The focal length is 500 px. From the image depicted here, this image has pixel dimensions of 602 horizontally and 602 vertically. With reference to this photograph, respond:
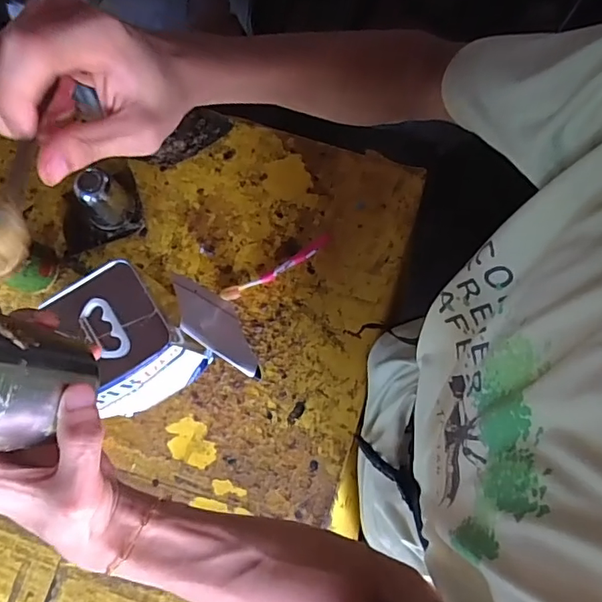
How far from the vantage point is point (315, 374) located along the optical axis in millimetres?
706

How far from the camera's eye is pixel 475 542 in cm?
27.7

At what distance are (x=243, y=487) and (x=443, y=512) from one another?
37.7 cm

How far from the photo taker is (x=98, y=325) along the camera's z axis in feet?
1.64

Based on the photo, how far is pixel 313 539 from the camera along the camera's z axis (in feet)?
1.19

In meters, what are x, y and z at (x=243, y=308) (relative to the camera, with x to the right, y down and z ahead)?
(-0.084, 0.010, 0.725)

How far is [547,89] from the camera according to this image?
0.31 m

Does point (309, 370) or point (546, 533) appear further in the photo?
point (309, 370)

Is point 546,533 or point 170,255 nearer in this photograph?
point 546,533

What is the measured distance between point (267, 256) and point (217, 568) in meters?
0.49

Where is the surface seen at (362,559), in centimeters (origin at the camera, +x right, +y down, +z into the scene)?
(4.6, 19.1, 37.3)

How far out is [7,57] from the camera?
0.630 ft

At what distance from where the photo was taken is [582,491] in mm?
221

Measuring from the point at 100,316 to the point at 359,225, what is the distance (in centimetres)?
40.3

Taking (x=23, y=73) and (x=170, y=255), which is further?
(x=170, y=255)

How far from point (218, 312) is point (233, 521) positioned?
381mm

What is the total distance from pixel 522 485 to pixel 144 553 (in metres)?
0.21

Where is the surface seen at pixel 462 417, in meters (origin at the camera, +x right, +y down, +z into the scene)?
(0.121, 0.087, 0.375)

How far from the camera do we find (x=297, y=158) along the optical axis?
30.41 inches

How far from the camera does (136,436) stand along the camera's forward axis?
27.37 inches

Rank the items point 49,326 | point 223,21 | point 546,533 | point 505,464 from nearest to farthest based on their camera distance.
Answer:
point 546,533, point 49,326, point 505,464, point 223,21

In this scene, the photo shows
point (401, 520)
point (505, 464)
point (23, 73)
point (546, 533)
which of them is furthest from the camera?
point (401, 520)

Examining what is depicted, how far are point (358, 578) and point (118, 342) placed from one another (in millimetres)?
304
